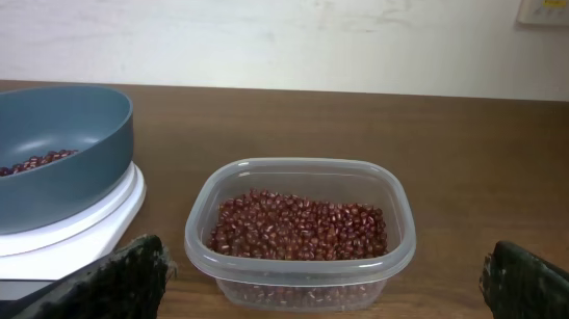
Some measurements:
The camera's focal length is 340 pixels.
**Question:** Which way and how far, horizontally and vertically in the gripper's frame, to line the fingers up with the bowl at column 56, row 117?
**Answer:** Left: 11.3 inches, then down: 2.4 inches.

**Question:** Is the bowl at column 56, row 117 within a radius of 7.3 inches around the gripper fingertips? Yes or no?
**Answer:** No.

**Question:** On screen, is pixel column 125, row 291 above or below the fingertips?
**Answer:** Below.

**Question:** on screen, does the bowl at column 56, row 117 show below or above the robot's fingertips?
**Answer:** Above.

